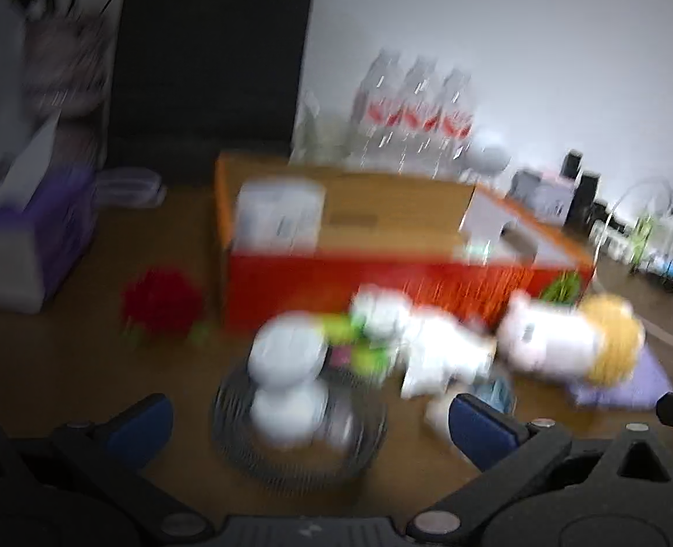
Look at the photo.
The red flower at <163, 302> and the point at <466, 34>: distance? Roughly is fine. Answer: Somewhere around 657 millimeters.
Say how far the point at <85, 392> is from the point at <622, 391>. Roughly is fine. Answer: Best guess: 397 millimeters.
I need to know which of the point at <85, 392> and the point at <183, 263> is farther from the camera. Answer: The point at <183, 263>, it's more distant.
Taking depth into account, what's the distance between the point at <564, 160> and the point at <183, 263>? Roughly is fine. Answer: Looks like 766 millimeters.
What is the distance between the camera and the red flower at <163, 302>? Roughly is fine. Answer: Looks like 270 millimeters.
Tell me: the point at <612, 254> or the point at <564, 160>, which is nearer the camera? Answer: Looks like the point at <612, 254>.
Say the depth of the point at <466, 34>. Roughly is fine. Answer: I'd estimate 637 millimeters.
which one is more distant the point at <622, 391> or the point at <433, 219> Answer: Farther: the point at <433, 219>
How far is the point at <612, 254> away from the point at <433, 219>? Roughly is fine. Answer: Close to 381 millimeters.
